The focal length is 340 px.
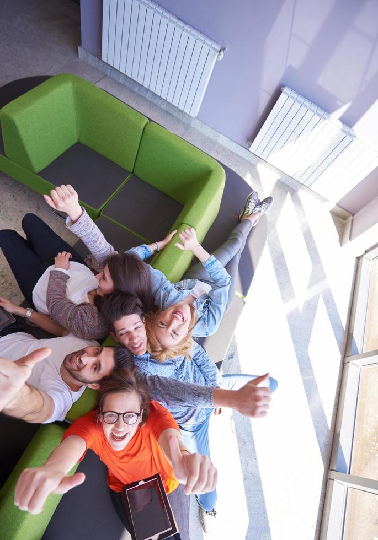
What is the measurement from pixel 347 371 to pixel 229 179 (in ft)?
7.39

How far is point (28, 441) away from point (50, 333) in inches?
25.9

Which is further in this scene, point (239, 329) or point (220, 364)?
point (239, 329)

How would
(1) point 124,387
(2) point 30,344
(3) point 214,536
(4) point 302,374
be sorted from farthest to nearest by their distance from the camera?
(4) point 302,374
(3) point 214,536
(2) point 30,344
(1) point 124,387

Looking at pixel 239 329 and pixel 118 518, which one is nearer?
pixel 118 518

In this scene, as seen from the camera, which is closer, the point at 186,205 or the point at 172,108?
the point at 186,205

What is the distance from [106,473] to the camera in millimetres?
2064

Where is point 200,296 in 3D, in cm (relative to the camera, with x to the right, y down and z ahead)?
(8, 20, 247)

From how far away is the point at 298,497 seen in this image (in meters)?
2.85

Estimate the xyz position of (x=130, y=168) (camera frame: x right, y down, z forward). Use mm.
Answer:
(-543, -946, 3121)

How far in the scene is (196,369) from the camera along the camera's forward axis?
7.48 ft

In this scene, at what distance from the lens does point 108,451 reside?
1716mm

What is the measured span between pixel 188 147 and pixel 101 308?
154 centimetres

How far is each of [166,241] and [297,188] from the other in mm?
2456

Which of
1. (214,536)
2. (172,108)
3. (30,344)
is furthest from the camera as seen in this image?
(172,108)

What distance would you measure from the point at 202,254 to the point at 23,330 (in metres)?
1.31

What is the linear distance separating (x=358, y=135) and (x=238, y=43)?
5.16ft

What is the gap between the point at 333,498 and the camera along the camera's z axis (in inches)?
112

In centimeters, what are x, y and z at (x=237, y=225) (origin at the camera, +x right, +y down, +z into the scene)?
(45, -42, 312)

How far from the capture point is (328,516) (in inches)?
109

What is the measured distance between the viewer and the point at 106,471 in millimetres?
2070

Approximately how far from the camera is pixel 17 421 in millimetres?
2027

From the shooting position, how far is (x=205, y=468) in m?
1.20
